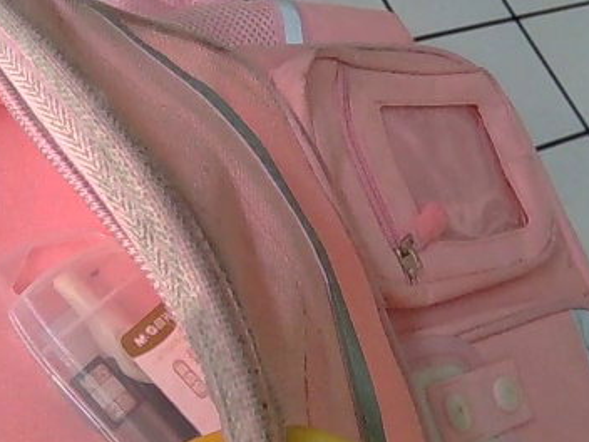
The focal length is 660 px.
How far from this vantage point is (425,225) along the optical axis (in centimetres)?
32.0

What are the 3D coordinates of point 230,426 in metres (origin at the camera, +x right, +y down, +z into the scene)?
(-0.007, 0.023, 0.072)

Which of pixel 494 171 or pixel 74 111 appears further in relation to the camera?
pixel 494 171

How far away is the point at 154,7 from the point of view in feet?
1.208

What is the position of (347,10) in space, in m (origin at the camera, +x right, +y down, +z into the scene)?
(0.031, -0.124, 0.394)

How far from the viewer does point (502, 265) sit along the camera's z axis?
1.076 feet

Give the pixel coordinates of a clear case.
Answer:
(106, 349)

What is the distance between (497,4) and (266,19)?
0.709ft

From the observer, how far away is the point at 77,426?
0.201 metres

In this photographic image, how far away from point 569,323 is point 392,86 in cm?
14.7

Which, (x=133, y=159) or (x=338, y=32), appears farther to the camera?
(x=338, y=32)

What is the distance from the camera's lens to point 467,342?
0.306m

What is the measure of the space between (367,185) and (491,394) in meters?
0.109

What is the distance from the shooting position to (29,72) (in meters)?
0.086

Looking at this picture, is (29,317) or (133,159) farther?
(29,317)

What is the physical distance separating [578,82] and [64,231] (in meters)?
0.405

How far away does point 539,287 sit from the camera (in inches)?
13.19

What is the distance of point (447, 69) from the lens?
36.4 cm
